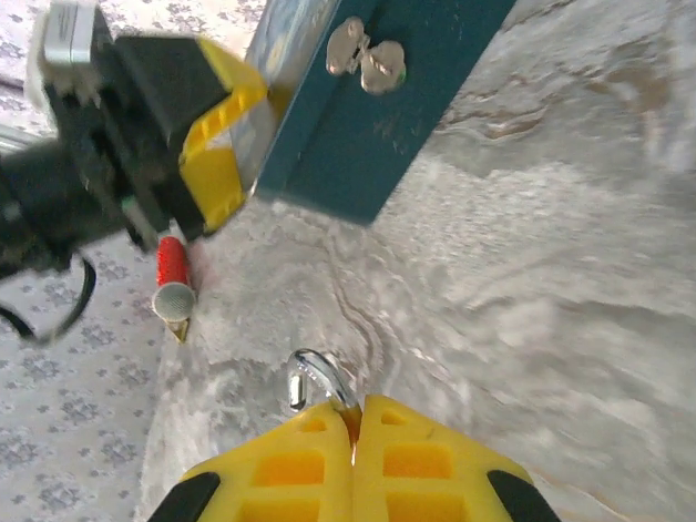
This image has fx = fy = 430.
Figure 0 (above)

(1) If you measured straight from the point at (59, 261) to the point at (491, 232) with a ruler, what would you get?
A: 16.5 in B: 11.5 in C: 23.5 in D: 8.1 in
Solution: D
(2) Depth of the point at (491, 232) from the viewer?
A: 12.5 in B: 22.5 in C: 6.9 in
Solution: C
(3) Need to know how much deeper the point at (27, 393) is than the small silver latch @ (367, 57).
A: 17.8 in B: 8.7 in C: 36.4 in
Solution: A
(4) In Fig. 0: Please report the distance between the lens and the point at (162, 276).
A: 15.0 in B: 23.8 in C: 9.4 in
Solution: B
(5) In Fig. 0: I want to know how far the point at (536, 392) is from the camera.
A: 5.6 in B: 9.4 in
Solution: A
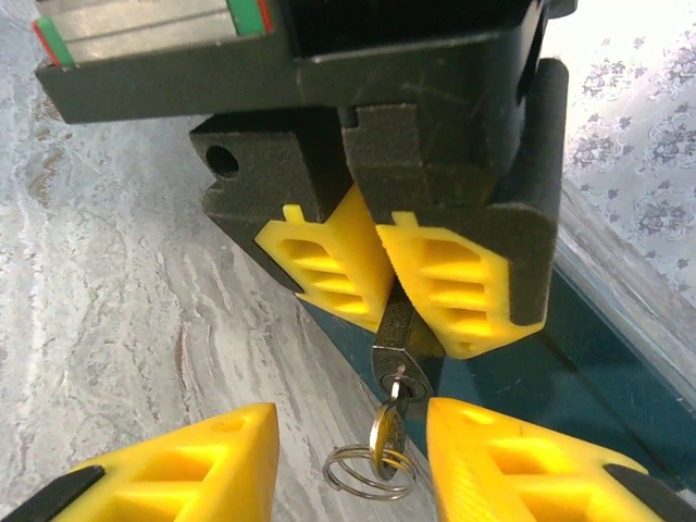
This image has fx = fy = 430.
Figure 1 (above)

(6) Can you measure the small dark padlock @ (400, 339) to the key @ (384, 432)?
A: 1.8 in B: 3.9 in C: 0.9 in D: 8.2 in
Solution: C
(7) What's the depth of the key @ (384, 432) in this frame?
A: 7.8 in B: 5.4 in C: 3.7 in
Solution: C
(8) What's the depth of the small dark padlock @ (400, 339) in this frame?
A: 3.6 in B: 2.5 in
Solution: A
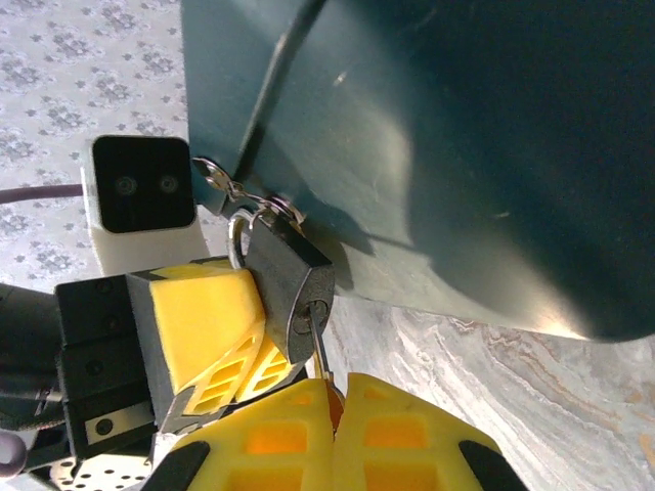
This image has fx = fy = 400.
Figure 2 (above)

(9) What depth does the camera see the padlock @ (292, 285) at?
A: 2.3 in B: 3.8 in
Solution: B
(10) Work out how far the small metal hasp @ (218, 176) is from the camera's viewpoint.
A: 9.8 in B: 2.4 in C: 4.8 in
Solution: C
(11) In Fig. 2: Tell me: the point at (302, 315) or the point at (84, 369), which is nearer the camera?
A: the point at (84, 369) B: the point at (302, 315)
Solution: B
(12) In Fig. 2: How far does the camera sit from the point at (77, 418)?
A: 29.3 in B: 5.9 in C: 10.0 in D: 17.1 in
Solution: B
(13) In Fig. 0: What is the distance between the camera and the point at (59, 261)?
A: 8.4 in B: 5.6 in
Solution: A
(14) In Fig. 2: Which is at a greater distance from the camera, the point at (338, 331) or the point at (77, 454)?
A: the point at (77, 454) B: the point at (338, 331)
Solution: B
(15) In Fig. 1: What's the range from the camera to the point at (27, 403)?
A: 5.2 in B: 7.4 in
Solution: A
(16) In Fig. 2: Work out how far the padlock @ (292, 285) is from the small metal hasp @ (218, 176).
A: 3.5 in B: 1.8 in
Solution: B
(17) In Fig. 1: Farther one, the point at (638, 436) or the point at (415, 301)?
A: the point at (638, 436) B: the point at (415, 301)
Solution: A
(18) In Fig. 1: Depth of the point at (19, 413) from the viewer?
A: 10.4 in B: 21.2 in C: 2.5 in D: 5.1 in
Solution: D
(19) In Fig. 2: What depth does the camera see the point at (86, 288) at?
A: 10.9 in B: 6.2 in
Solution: B
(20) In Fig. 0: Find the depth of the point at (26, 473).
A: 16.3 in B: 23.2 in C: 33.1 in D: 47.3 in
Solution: B
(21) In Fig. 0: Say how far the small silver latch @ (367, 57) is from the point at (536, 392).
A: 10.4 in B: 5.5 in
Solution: B
